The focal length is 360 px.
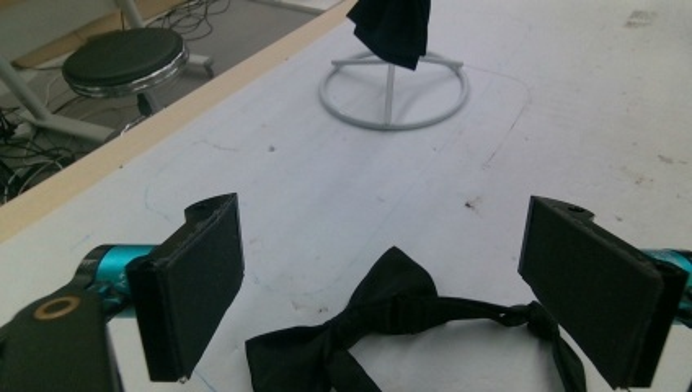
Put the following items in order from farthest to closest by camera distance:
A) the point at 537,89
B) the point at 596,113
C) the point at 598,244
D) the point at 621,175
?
1. the point at 537,89
2. the point at 596,113
3. the point at 621,175
4. the point at 598,244

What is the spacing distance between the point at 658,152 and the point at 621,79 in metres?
0.099

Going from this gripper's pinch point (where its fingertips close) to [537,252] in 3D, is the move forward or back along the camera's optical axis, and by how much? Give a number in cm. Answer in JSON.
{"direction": "back", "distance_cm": 2.0}

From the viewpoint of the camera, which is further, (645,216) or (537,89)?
(537,89)

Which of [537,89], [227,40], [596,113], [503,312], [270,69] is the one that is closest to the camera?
[503,312]

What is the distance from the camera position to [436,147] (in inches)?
10.66

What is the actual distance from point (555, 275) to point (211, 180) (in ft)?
0.780

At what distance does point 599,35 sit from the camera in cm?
37.0

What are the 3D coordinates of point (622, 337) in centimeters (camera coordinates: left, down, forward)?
(-5.2, 2.7, 6.7)

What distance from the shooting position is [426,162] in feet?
0.856

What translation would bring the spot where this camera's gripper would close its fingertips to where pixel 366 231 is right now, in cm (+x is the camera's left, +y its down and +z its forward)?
(-0.3, 1.5, 11.0)

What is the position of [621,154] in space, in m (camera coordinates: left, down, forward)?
(-0.197, -0.030, 0.251)

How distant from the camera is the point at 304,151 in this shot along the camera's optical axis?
0.280 metres

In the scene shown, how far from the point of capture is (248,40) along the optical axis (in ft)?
6.313

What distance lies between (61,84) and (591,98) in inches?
87.26

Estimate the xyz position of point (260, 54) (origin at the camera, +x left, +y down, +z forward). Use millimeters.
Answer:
(106, -174, 436)

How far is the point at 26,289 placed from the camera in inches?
8.37

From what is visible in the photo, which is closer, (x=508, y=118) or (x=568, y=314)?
(x=568, y=314)

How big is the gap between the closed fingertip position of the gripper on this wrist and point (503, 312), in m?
0.101

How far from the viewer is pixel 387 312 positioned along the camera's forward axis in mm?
168

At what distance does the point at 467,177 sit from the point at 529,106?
10.4 cm

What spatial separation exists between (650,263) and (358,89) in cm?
29.8

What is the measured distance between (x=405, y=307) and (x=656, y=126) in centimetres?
25.5

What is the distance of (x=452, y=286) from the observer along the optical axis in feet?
0.636

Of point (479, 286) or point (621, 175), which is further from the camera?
point (621, 175)

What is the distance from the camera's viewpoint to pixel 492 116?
0.291 m

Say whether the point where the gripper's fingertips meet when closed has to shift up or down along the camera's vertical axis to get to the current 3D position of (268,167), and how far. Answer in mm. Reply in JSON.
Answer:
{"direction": "up", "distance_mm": 29}
